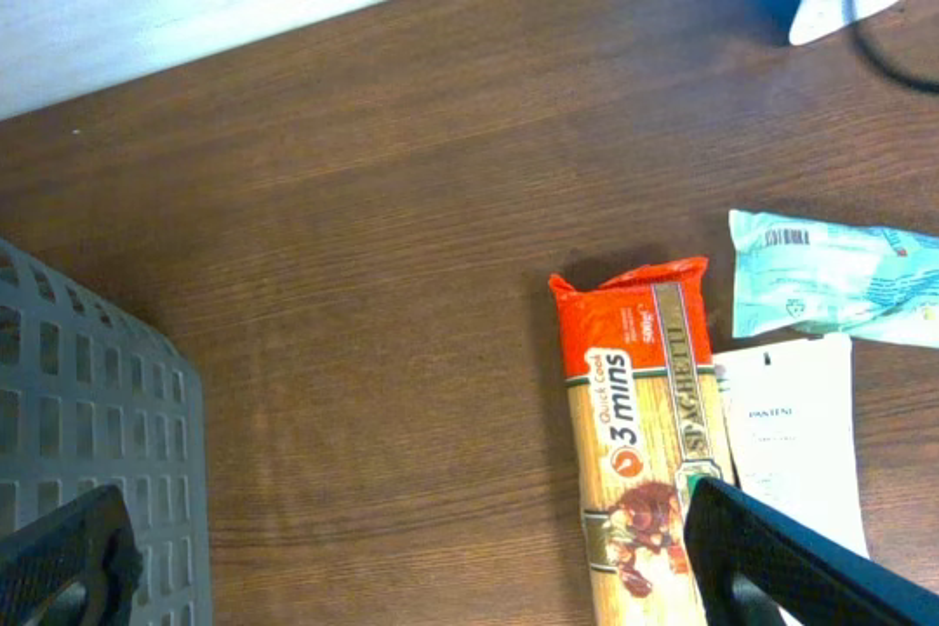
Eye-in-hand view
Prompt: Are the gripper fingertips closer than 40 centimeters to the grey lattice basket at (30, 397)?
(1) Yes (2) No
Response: 1

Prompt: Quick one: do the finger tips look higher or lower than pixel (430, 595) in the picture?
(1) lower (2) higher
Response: 2

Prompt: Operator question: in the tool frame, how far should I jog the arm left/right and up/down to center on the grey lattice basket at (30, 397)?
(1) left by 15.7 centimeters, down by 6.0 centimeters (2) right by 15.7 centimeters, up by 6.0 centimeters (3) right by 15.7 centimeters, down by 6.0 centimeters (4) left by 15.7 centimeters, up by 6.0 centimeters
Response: 1

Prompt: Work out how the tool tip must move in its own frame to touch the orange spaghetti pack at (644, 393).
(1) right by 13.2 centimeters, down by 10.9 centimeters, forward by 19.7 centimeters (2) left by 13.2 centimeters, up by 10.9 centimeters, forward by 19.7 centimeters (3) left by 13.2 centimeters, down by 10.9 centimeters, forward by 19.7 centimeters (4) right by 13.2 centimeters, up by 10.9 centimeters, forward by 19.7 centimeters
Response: 1

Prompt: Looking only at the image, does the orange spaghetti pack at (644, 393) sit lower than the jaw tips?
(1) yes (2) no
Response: 2

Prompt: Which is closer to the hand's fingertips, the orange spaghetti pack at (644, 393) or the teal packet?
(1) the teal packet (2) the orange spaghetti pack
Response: 2

